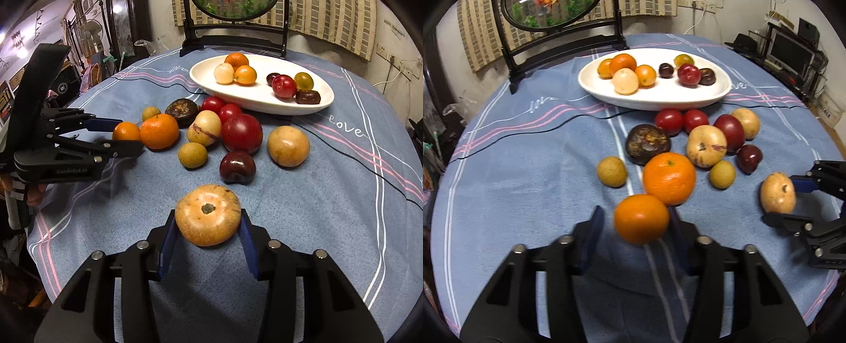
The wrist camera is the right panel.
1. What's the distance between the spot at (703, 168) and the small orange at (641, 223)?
9.4 cm
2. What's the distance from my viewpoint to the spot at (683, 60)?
24.7 cm
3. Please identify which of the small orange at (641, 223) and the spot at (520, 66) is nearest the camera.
the small orange at (641, 223)
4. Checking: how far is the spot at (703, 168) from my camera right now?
15.4 cm
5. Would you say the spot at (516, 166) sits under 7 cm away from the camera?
no
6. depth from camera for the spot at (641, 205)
10.3 cm
